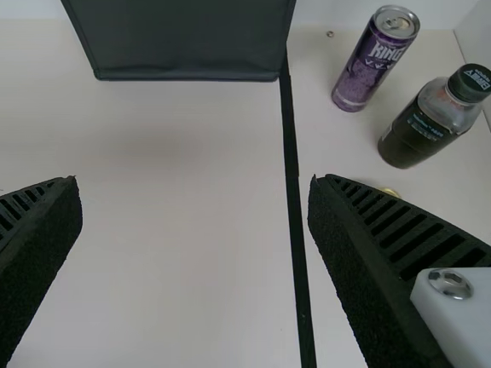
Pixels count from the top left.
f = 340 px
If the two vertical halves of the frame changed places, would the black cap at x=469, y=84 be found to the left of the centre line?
Yes.
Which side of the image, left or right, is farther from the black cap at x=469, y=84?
Left.
